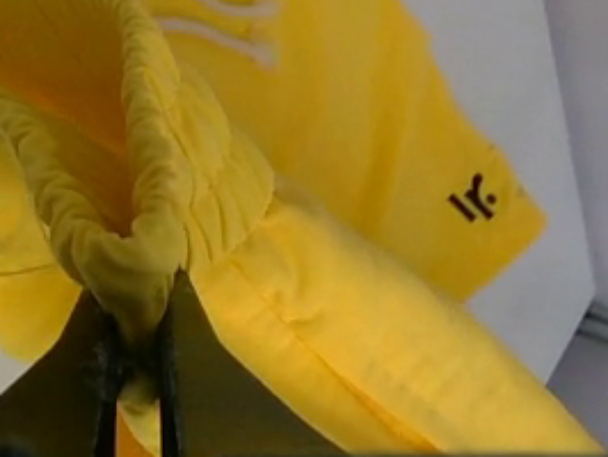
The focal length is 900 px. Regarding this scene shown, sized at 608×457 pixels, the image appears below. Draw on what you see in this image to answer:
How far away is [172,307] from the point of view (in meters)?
0.124

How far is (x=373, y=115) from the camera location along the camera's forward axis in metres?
0.537

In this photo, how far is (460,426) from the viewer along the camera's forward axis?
0.258m

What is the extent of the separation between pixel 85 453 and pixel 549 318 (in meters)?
0.869

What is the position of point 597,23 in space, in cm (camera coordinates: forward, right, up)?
(69.4, 21.3, 15.2)

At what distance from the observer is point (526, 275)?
82.3cm

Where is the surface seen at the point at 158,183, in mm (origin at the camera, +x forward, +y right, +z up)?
(130, -21, 7)

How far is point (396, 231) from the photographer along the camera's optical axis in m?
0.589

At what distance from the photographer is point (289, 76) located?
1.513 ft

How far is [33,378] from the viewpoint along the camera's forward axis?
0.095 m

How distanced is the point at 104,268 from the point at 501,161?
56.2 cm

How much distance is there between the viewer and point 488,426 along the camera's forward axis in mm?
269

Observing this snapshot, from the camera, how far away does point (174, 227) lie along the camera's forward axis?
5.04 inches

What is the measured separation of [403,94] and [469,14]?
0.092 meters

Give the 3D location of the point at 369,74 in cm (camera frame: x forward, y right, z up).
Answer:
(52.2, 3.6, 8.9)

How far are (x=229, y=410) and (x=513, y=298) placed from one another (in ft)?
2.455
